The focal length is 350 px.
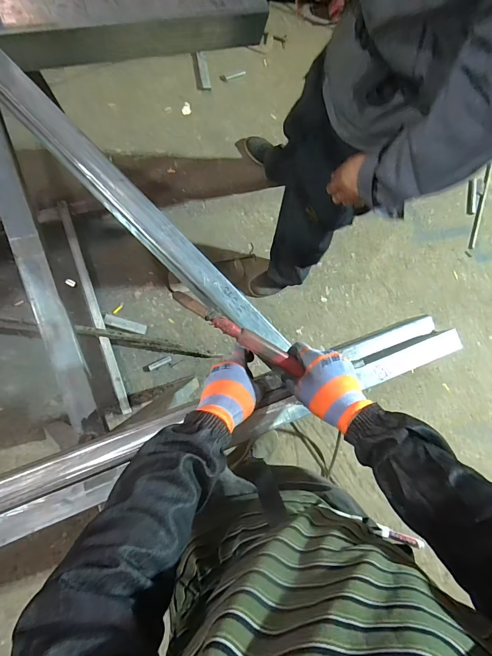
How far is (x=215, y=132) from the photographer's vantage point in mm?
1439

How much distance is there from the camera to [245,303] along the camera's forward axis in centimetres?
57.4

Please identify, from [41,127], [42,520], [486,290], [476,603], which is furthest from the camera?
[486,290]

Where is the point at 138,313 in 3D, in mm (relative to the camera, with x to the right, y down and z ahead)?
(-392, -52, 1291)

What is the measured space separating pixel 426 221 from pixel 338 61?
46.20 inches

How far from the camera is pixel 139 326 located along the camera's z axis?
1.28 m

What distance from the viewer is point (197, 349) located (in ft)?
4.35

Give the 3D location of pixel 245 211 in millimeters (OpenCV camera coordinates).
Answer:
(-1, -477, 1452)

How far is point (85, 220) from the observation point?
1244mm

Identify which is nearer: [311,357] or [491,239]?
[311,357]

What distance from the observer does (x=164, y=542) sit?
0.34 m

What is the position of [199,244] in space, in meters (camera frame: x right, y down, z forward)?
(-0.181, -0.326, 1.375)

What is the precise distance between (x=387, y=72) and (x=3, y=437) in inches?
54.51

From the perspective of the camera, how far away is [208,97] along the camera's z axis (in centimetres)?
145.3

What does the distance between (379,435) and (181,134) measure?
140.0cm

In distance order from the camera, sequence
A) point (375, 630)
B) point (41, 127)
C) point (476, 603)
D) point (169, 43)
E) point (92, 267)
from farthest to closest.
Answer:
point (92, 267) > point (169, 43) > point (41, 127) > point (476, 603) > point (375, 630)

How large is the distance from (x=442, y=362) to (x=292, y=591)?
1536mm

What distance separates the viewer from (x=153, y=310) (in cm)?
130.9

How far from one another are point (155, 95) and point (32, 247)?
43.38 inches

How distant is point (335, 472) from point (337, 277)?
78.8cm

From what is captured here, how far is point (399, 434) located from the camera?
1.324 feet

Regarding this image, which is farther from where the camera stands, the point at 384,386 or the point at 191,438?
the point at 384,386

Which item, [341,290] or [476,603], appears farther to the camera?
[341,290]
